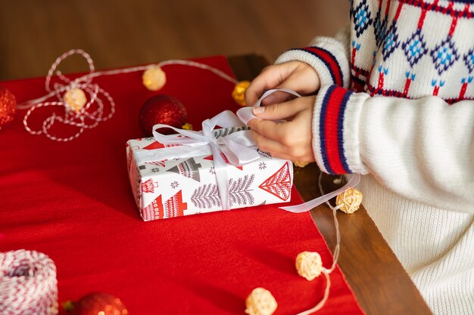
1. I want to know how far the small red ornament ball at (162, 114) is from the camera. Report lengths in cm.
106.6 centimeters
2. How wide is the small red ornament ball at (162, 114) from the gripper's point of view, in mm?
60 millimeters
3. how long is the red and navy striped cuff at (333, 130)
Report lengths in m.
0.096 meters
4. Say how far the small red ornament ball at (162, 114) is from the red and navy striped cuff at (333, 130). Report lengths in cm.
24.0 centimeters
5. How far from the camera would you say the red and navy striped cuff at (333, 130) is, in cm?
93.0 centimeters
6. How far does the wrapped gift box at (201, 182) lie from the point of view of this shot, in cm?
95.0 centimeters
